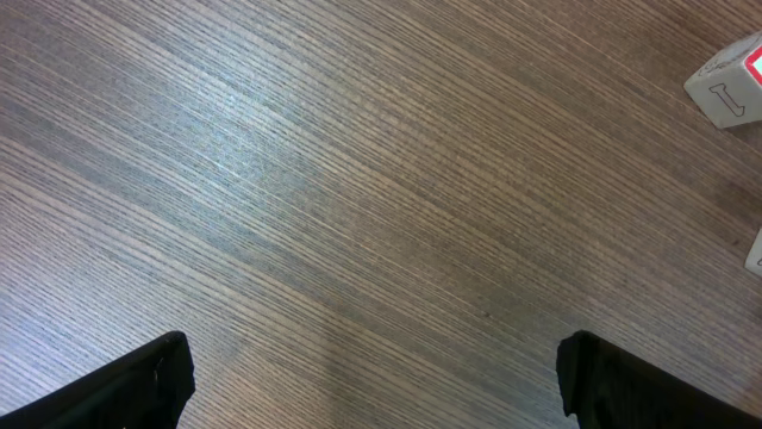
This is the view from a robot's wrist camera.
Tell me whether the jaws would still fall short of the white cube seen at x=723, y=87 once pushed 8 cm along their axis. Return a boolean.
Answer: True
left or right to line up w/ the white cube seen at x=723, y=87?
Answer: Right.
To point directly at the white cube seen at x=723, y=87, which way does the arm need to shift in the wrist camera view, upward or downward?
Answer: Up.
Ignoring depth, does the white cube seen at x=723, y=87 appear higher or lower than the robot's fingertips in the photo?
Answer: Higher.
